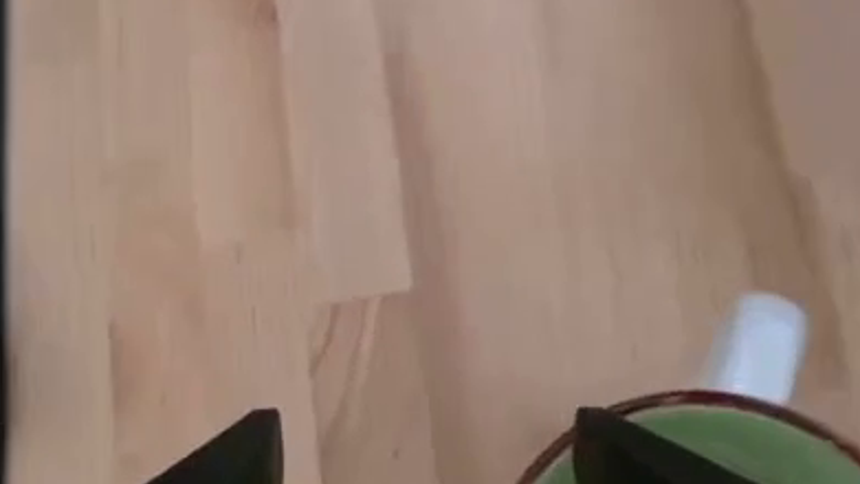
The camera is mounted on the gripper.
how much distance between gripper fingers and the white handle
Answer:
~17.8 cm
